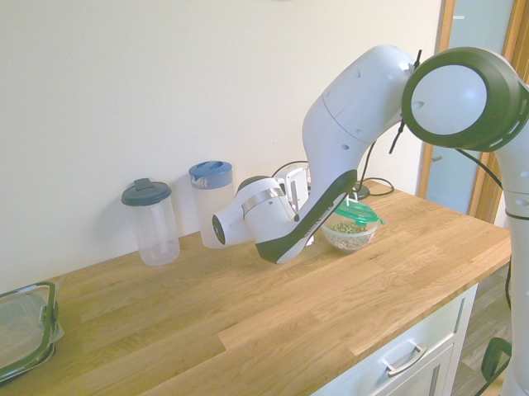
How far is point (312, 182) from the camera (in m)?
0.53
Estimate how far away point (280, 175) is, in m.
0.79
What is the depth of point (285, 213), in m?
0.62
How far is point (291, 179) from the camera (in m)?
0.78
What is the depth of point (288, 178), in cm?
77.2
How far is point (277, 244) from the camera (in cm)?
59.9
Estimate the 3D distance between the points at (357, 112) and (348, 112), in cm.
1.2
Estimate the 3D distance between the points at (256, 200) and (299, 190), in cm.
20.0
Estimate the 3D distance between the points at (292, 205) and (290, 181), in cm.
5.6
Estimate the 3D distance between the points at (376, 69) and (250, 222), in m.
0.35
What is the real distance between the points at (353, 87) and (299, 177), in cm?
38.1
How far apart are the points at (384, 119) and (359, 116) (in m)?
0.04
